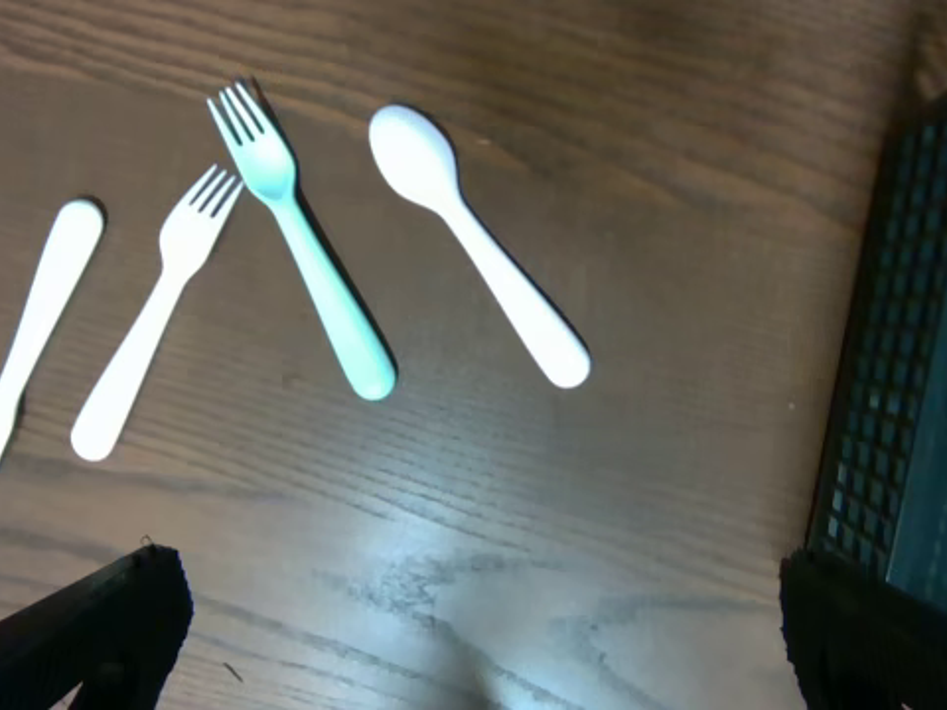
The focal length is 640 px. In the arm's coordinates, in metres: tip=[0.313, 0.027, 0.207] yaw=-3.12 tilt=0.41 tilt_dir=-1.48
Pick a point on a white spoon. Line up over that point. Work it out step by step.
White spoon: at (413, 148)
Spot straight below the gripper: (487, 404)
Gap right in the image ≈ -0.036 m
Gap up in the image ≈ 0.122 m
Image right, in the arm's axes = (cos(yaw), sin(yaw)) = (cos(-3.12), sin(-3.12)) = (-1.000, -0.022)
Image up, in the arm's axes = (-sin(yaw), cos(yaw)) = (0.022, -1.000)
Move = gap right × image right + gap up × image up = -0.036 × (-1.000, -0.022) + 0.122 × (0.022, -1.000) = (0.039, -0.121) m
Goal = tip + move = (0.313, 0.027) + (0.039, -0.121) = (0.352, -0.094) m
Distance to move = √(0.039² + (-0.121)²) = 0.127 m
Lined up already (within 0.02 m)? 0.127 ≥ 0.02, so no
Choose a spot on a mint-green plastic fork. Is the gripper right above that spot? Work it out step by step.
Mint-green plastic fork: at (249, 135)
Spot straight below the gripper: (487, 404)
Gap right in the image ≈ -0.115 m
Gap up in the image ≈ 0.129 m
Image right, in the arm's axes = (cos(yaw), sin(yaw)) = (cos(-3.12), sin(-3.12)) = (-1.000, -0.022)
Image up, in the arm's axes = (-sin(yaw), cos(yaw)) = (0.022, -1.000)
Move = gap right × image right + gap up × image up = -0.115 × (-1.000, -0.022) + 0.129 × (0.022, -1.000) = (0.118, -0.126) m
Goal = tip + move = (0.313, 0.027) + (0.118, -0.126) = (0.431, -0.099) m
Distance to move = √(0.118² + (-0.126)²) = 0.173 m
Lined up (within 0.02 m)? 0.173 ≥ 0.02, so no
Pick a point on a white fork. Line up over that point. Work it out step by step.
White fork: at (198, 217)
Spot straight below the gripper: (487, 404)
Gap right in the image ≈ -0.141 m
Gap up in the image ≈ 0.089 m
Image right, in the arm's axes = (cos(yaw), sin(yaw)) = (cos(-3.12), sin(-3.12)) = (-1.000, -0.022)
Image up, in the arm's axes = (-sin(yaw), cos(yaw)) = (0.022, -1.000)
Move = gap right × image right + gap up × image up = -0.141 × (-1.000, -0.022) + 0.089 × (0.022, -1.000) = (0.143, -0.086) m
Goal = tip + move = (0.313, 0.027) + (0.143, -0.086) = (0.456, -0.059) m
Distance to move = √(0.143² + (-0.086)²) = 0.167 m
Lined up already (within 0.02 m)? 0.167 ≥ 0.02, so no
